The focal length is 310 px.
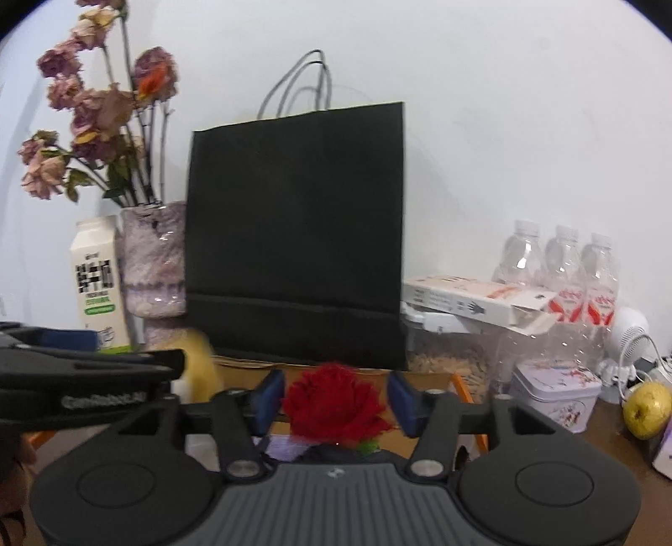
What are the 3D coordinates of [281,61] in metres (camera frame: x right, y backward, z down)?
(-0.081, -0.353, -0.356)

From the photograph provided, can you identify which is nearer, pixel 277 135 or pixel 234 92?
pixel 277 135

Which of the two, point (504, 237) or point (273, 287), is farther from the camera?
point (504, 237)

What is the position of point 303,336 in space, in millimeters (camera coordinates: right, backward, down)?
(-35, -324, 35)

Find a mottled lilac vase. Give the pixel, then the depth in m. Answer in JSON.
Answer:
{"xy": [153, 256], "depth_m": 0.339}

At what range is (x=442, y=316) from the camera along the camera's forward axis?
0.29 metres

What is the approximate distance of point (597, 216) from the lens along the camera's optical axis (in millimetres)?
311

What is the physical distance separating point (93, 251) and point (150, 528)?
1.412ft

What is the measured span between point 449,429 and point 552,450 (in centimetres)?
2.8

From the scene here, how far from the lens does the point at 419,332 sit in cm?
31.5

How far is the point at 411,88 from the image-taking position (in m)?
0.33

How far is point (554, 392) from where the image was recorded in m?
0.25

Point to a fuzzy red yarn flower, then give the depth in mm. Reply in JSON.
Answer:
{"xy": [336, 405], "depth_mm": 116}

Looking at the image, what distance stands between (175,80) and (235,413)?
1.142 ft

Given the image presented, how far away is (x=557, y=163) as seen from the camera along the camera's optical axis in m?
0.31

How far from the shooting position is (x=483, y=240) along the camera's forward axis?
367mm

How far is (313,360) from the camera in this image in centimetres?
32.7

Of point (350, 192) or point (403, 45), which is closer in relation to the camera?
point (350, 192)

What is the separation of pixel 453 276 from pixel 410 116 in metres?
0.22

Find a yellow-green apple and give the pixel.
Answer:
[647, 410]
